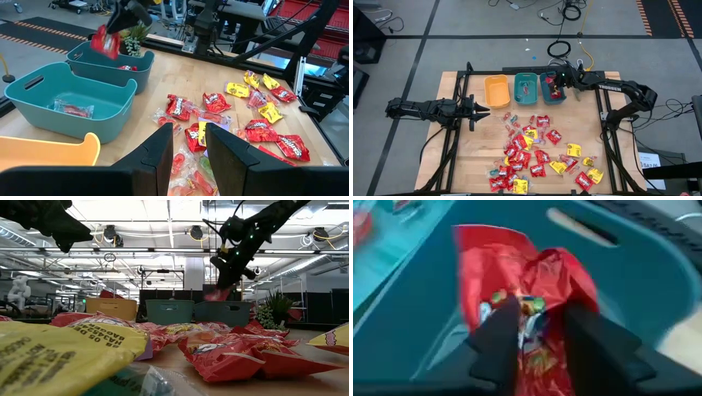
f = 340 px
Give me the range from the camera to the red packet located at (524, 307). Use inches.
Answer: 4 in
